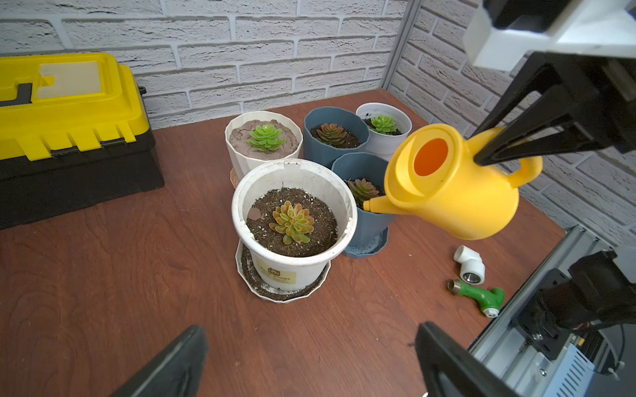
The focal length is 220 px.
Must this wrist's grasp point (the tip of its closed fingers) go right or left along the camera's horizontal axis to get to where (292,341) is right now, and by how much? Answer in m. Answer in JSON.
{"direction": "left", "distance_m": 0.030}

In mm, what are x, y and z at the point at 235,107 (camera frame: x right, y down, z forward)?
(-226, -268, 652)

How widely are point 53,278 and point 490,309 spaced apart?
69.8 cm

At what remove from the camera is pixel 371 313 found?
1.213 ft

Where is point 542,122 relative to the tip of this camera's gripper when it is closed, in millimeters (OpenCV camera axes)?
(161, -105, 60)

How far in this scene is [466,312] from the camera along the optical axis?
397 millimetres

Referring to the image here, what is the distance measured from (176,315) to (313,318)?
20.1 cm

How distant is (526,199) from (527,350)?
46.6 centimetres

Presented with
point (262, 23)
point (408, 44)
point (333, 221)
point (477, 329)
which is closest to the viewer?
point (333, 221)

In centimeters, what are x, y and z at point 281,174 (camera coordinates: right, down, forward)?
(-5.0, -4.5, 35.2)

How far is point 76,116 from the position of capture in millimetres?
300

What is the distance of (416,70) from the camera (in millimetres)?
783

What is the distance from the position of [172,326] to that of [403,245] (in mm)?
418

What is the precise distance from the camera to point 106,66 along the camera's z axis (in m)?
0.350

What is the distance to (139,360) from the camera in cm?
28.8

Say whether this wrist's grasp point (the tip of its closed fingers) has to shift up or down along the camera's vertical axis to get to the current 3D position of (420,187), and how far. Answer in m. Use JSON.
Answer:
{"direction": "up", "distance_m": 0.067}

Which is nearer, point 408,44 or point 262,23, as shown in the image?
point 262,23

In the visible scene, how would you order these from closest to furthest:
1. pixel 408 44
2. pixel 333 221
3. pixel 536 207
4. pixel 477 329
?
pixel 333 221, pixel 477 329, pixel 536 207, pixel 408 44

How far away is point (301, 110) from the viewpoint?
70.2 cm

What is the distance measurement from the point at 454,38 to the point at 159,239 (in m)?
0.916

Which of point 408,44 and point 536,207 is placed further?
point 408,44

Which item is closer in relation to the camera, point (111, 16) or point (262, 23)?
point (111, 16)

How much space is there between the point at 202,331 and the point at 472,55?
204 mm

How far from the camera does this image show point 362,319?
1.189ft

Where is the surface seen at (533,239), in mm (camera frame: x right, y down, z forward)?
(528, 76, 531)

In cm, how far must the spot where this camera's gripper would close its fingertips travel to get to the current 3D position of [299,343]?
27.4

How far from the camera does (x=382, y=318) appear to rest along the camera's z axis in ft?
1.210
